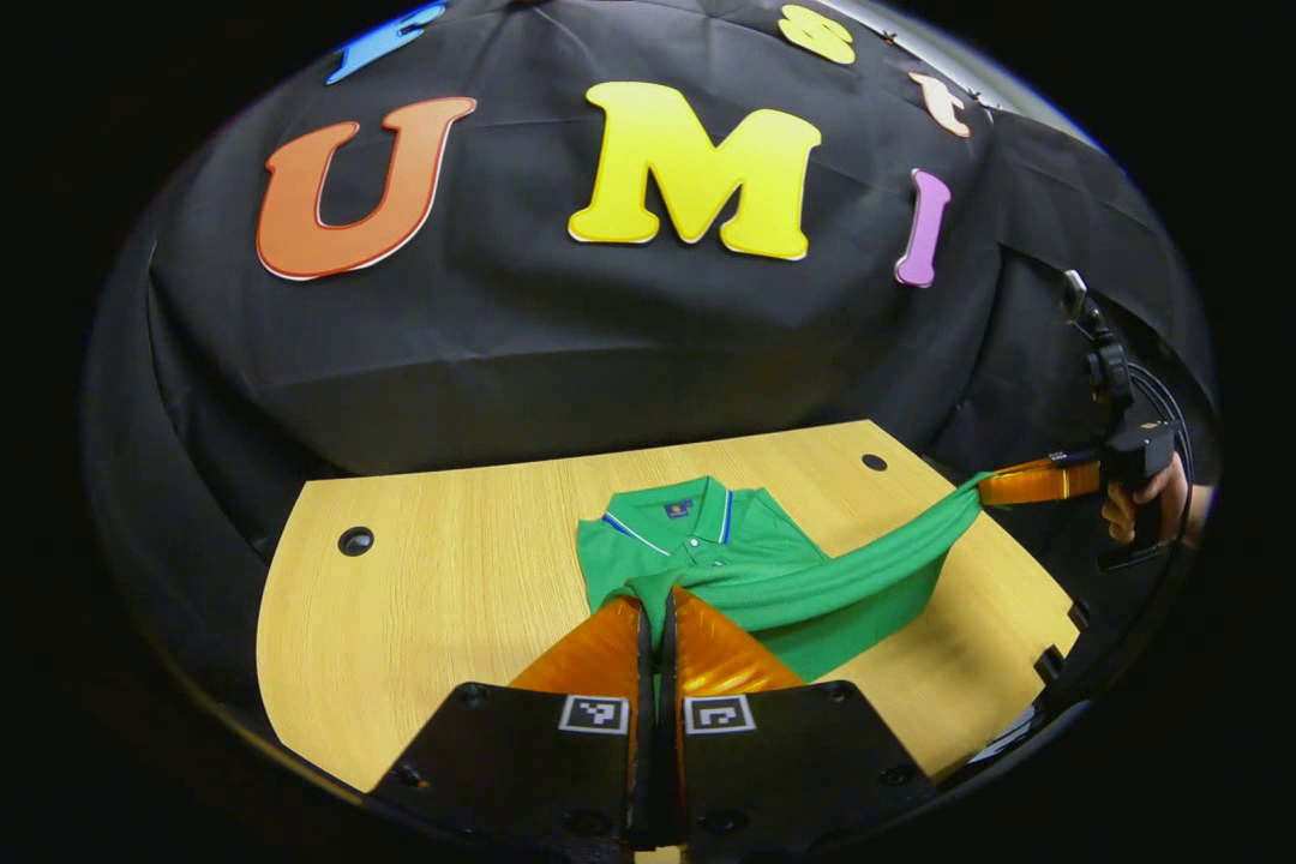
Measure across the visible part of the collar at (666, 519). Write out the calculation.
Real span ≈ 15.1 cm
Endpoints: (615, 529), (730, 507)
Apparent span = √((730 - 615)² + (529 - 507)²) = 117 px
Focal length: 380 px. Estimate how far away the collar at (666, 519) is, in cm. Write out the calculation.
Depth = focal length · real span / apparent span = 380 · 15.1 / 117 = 49.0 cm
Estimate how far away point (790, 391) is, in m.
0.644
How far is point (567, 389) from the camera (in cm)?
50.9
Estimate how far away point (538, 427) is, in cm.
53.0
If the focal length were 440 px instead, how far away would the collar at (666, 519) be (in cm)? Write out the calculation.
Depth = focal length · real span / apparent span = 440 · 15.1 / 117 = 56.8 cm
